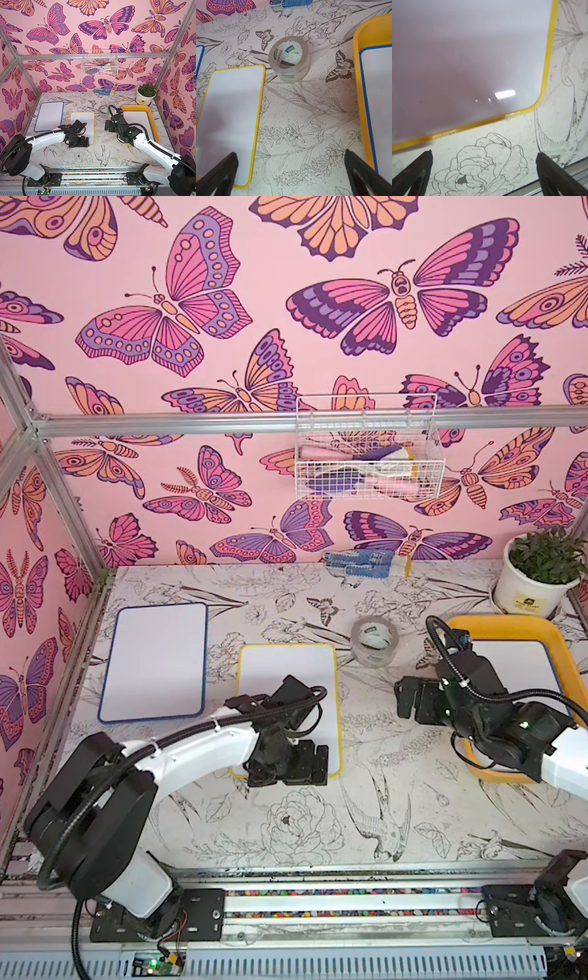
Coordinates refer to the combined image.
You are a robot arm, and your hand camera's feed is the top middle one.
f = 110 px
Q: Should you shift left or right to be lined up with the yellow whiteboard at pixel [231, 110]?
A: left
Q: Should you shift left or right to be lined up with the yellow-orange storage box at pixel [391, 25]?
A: right
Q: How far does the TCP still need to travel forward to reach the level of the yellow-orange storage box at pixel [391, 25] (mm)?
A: 189mm
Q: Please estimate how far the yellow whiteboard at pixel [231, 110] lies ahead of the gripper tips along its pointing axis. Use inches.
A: 8.2in
